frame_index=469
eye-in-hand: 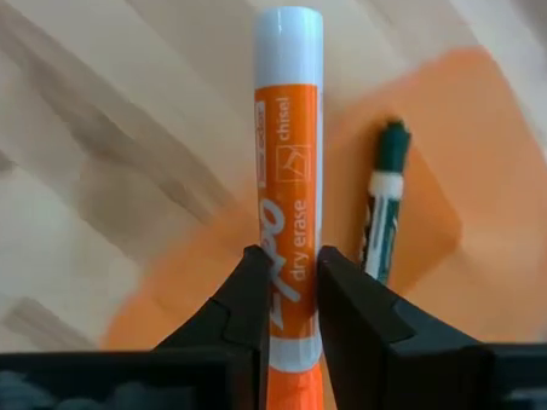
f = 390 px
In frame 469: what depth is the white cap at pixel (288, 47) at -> 9.0 centimetres.
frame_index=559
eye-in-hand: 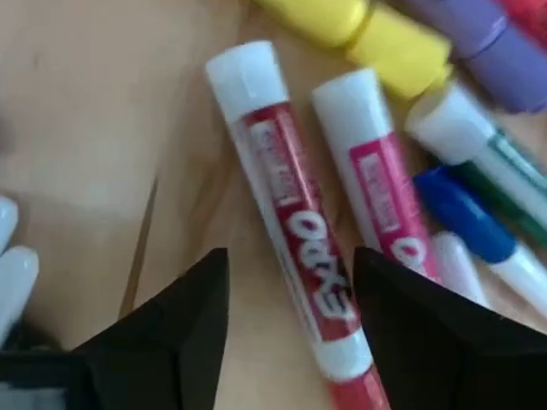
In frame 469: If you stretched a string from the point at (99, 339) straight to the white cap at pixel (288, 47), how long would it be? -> 17.3 centimetres.
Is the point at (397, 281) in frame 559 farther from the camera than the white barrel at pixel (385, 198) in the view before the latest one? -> No.
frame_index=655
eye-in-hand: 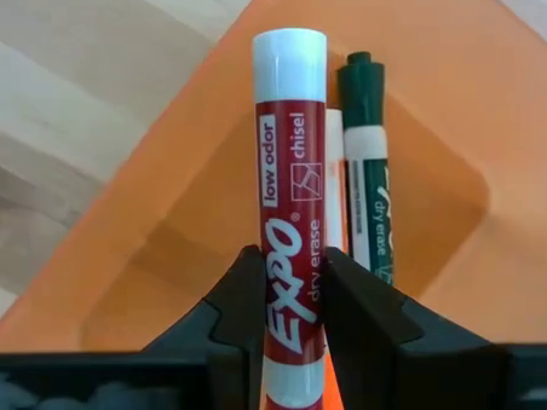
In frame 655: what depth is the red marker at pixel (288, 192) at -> 9.2 centimetres.
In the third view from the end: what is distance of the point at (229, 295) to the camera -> 7.5 centimetres.
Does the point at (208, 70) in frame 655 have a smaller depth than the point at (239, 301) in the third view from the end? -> No.
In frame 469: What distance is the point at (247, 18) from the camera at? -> 19.3 centimetres.
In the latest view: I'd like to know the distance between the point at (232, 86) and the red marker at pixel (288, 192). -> 8.5 centimetres.
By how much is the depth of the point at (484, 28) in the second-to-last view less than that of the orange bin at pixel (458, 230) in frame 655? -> 5.9 centimetres.
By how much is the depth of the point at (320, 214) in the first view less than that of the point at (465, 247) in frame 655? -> 7.1 centimetres.
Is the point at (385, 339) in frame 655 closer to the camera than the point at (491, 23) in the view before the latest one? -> Yes.
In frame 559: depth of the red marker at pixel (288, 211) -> 10.3 centimetres.
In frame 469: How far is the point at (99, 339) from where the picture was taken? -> 19.5 centimetres.
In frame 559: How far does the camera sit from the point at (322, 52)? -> 11.6 centimetres.
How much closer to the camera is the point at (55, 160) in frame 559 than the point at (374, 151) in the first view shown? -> 11.8 centimetres.
